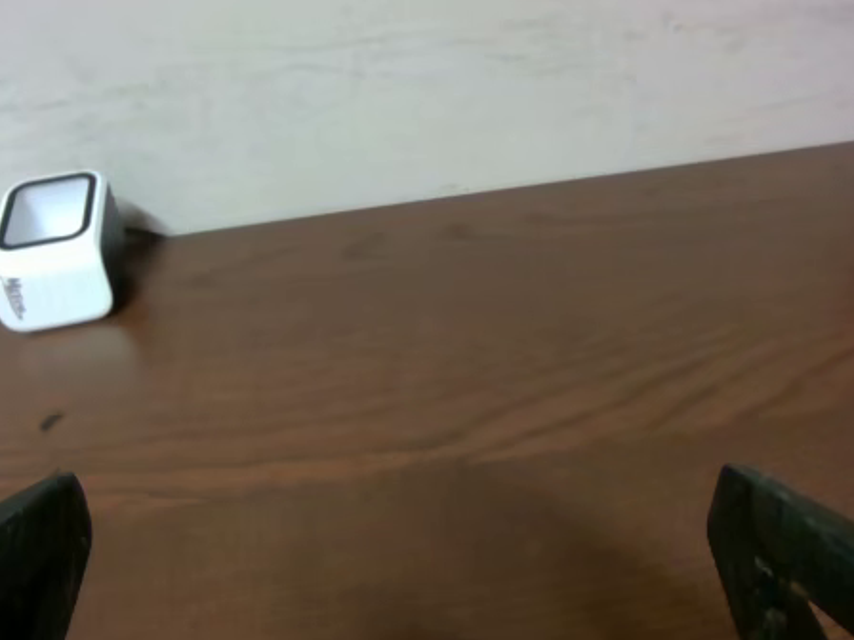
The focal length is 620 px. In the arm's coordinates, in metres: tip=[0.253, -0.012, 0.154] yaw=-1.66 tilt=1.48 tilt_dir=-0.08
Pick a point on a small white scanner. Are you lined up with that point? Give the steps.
Small white scanner: pixel (52, 261)
Spot straight below the gripper: below the image
Error right in the image ≈ -0.267 m
Error up in the image ≈ 0.347 m
Image right, in the arm's axes = (cos(yaw), sin(yaw)) = (cos(-1.66), sin(-1.66)) = (-0.089, -0.996)
Image up, in the arm's axes = (-sin(yaw), cos(yaw)) = (0.996, -0.089)
Move = error right * image right + error up * image up = -0.267 * (-0.089, -0.996) + 0.347 * (0.996, -0.089) = (0.369, 0.235) m
New position = tip + move = (0.253, -0.012) + (0.369, 0.235) = (0.622, 0.223) m
Distance to move = sqrt(0.369^2 + 0.235^2) = 0.437 m
Lined up (within 0.02 m)? 0.437 >= 0.02, so no
